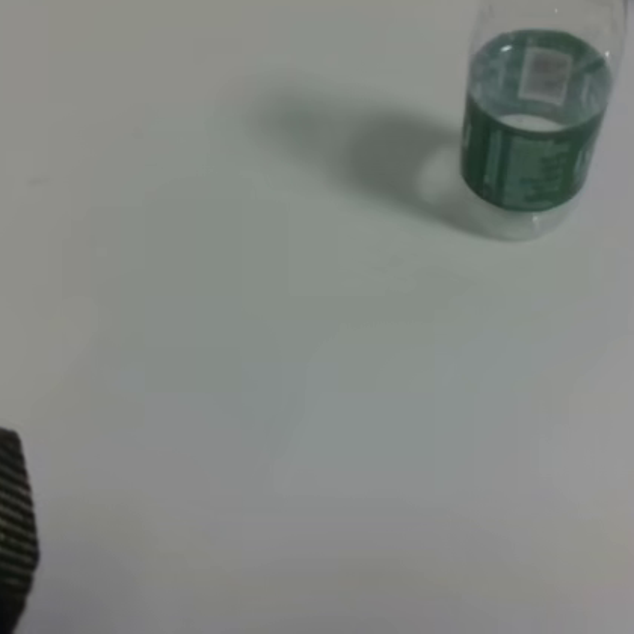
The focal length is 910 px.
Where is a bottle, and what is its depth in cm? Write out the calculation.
Location: (551, 29)
Endpoints: (471, 61), (611, 81)
Apparent span = sqrt((611 - 471)^2 + (81 - 61)^2) = 141 px
Actual span ≈ 5.5 cm
Depth = focal length * actual span / apparent span = 910 * 5.5 / 141 = 35.5 cm
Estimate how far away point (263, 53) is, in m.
0.495
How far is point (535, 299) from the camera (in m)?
0.399
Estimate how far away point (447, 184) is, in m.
0.438
